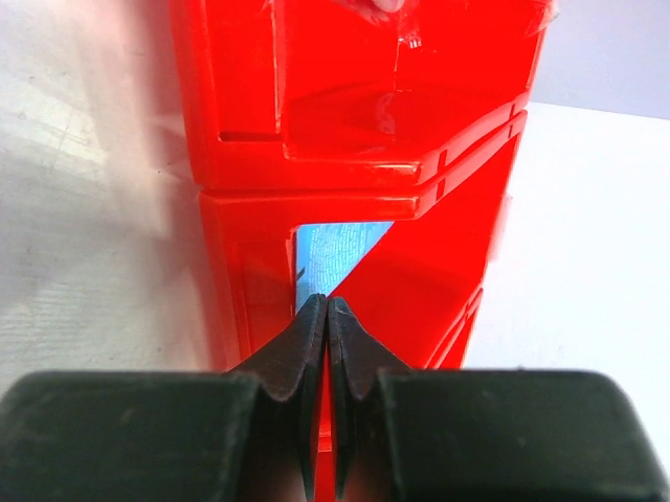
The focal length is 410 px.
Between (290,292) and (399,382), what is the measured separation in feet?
0.314

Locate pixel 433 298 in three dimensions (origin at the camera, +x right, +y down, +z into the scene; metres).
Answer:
(0.061, 0.030, 0.251)

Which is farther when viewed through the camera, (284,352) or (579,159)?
(579,159)

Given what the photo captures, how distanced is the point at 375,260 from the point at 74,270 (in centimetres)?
18.9

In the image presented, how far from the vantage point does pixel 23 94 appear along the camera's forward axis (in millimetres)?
97

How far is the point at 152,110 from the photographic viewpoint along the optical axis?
0.125 meters

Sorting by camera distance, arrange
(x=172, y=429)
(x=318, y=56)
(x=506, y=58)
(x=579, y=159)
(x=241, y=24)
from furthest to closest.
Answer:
(x=579, y=159)
(x=506, y=58)
(x=318, y=56)
(x=241, y=24)
(x=172, y=429)

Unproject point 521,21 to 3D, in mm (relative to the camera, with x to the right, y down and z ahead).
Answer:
(86, -104, 185)

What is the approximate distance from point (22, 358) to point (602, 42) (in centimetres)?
43.9

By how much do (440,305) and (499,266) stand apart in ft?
0.842

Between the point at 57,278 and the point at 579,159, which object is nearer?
the point at 57,278

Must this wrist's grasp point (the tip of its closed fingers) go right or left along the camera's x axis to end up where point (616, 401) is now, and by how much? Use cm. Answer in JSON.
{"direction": "right", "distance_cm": 2.6}

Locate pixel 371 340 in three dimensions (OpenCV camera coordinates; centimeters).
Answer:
(0.9, 2.1, 9.6)

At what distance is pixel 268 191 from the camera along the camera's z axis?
0.355 ft

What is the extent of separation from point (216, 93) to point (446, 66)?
0.154 meters

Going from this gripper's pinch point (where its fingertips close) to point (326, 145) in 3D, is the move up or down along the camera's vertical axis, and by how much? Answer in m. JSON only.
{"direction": "up", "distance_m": 0.048}

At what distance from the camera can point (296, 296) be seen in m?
0.133

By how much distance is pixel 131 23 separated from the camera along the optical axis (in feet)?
0.367

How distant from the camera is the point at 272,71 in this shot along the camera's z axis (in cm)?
9.4

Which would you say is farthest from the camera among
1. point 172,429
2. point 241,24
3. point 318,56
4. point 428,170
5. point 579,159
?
point 579,159

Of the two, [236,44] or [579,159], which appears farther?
[579,159]

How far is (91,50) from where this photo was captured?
10.6 centimetres

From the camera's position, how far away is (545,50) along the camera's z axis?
383 millimetres

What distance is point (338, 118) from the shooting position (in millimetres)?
147

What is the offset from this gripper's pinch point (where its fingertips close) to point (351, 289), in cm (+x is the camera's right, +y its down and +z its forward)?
(1.4, 0.5, 10.4)

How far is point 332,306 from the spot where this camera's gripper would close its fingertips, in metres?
0.024
